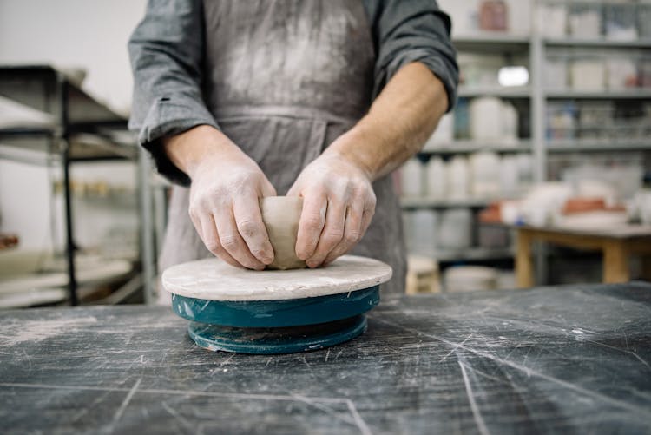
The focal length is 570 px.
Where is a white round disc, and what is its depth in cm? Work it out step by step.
Pixel: (273, 280)
Edge pixels: (162, 283), (390, 276)
Size in pixels = sqrt((390 - 162)**2 + (283 - 276)**2) = 228 px
Physical size ~ 28.0 cm
Depth = focal length * physical size / size in pixels = 570 * 28.0 / 228 = 70.0 cm
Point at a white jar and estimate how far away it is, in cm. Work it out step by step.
Pixel: (436, 179)
Edge pixels: (435, 157), (437, 199)
Size in pixels = sqrt((437 - 435)**2 + (199 - 157)**2) = 42 px
Physical size ~ 16.7 cm
Depth = focal length * physical size / size in pixels = 570 * 16.7 / 42 = 226.6 cm
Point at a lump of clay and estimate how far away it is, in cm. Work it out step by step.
Pixel: (283, 229)
Edge pixels: (279, 196), (286, 268)
Size in pixels = sqrt((286 - 279)**2 + (268 - 196)**2) = 72 px
Physical size ~ 9.3 cm
Depth = focal length * physical size / size in pixels = 570 * 9.3 / 72 = 73.6 cm
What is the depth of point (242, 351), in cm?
67.7
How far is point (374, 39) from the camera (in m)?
1.027
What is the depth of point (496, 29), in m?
2.289
